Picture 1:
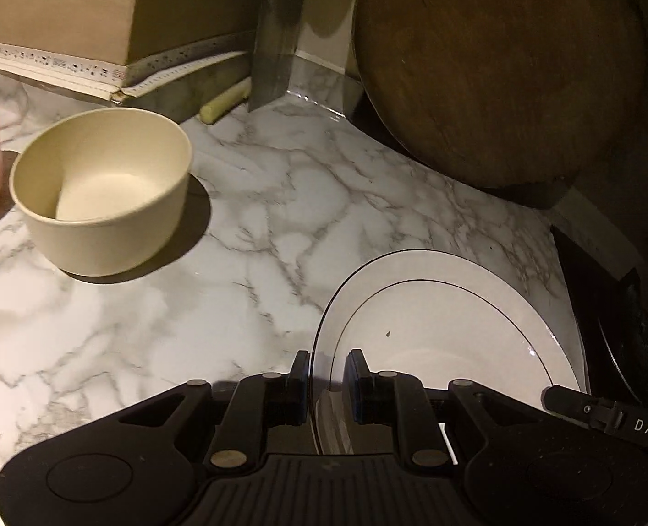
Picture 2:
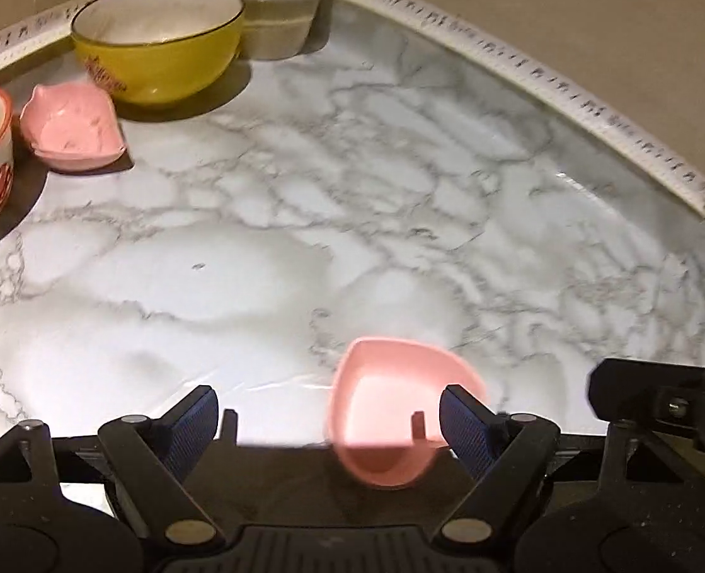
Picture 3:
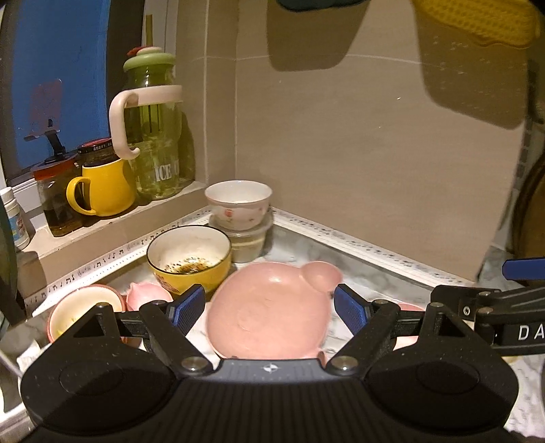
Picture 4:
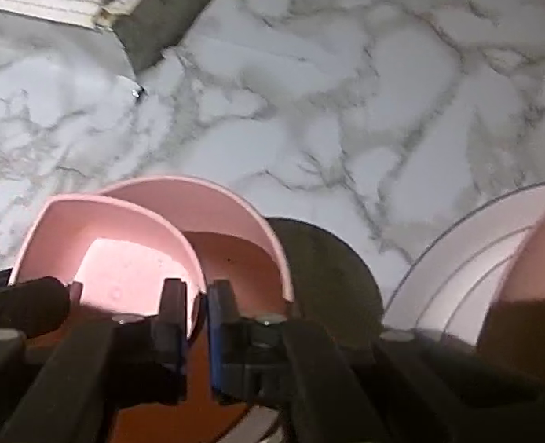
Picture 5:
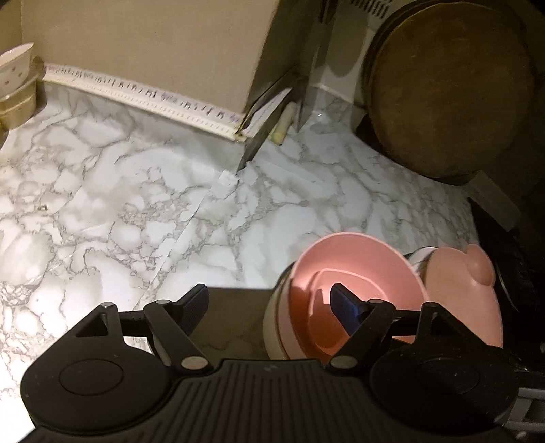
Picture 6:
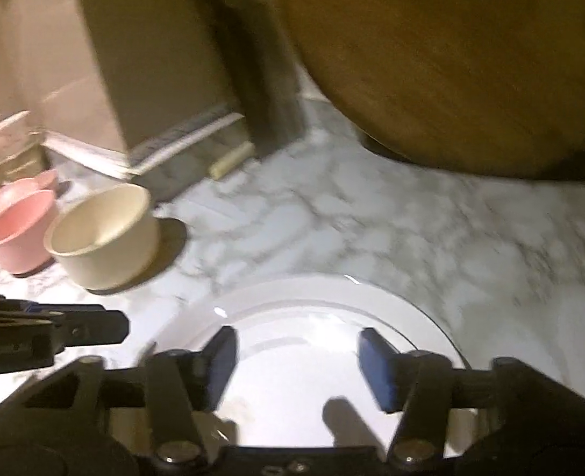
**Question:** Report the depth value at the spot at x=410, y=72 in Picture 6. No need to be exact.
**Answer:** 0.36 m

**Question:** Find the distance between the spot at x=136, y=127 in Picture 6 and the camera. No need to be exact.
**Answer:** 0.42 m

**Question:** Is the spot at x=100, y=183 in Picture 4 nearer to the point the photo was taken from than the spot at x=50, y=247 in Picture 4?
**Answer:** no

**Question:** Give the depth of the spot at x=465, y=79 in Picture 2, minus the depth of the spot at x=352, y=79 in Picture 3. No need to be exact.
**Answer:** 0.06 m

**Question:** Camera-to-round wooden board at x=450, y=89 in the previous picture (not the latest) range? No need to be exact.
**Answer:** 0.29 m

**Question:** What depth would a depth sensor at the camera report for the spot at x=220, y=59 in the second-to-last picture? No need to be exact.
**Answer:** 0.20 m

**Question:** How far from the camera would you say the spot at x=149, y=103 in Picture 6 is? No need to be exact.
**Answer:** 0.42 m

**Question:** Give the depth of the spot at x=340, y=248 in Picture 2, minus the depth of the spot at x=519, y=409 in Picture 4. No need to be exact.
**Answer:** 0.20 m

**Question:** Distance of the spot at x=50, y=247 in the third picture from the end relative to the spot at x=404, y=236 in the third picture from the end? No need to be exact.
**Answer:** 0.18 m

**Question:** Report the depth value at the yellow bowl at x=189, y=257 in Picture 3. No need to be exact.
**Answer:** 0.43 m

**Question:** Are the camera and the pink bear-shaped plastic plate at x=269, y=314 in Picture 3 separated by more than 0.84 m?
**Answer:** no

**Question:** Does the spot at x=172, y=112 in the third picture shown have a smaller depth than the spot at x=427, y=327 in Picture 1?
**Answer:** no

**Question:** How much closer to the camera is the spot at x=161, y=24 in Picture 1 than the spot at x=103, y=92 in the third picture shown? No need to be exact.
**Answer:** 0.15 m

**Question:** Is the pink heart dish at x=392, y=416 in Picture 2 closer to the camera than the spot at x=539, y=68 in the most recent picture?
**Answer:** yes

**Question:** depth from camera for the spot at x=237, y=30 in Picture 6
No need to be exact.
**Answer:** 0.44 m

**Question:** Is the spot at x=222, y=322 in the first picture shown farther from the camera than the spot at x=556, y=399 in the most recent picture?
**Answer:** yes

